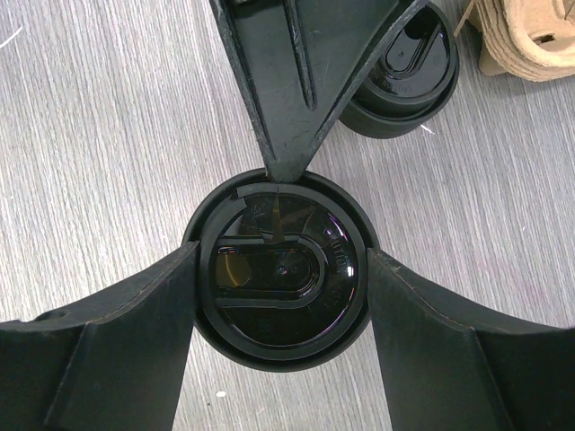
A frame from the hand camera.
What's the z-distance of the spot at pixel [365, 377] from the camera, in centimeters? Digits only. 24.9
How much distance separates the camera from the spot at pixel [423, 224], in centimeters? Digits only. 25.8
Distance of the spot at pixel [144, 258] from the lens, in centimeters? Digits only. 23.8
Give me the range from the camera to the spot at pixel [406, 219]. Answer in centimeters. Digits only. 25.7
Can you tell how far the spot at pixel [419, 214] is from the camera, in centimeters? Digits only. 25.9
